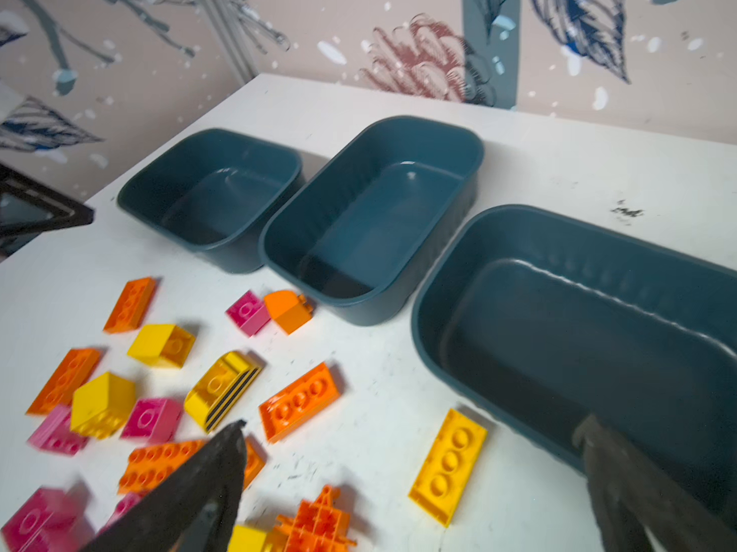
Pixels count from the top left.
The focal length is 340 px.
Q: Which gripper side, right or left, should face the yellow brick at x=160, y=347 for a sideways push, as the camera sees it?
A: left
Q: After applying np.flipud to the image, which would appear lower, the yellow brick at x=160, y=347 or the yellow lego at x=436, y=492?
A: the yellow brick
Q: Suppose the picture is mirrored top-to-bottom. Is the yellow lego at x=436, y=492 then to the left or right of the yellow brick at x=160, y=347?
A: right
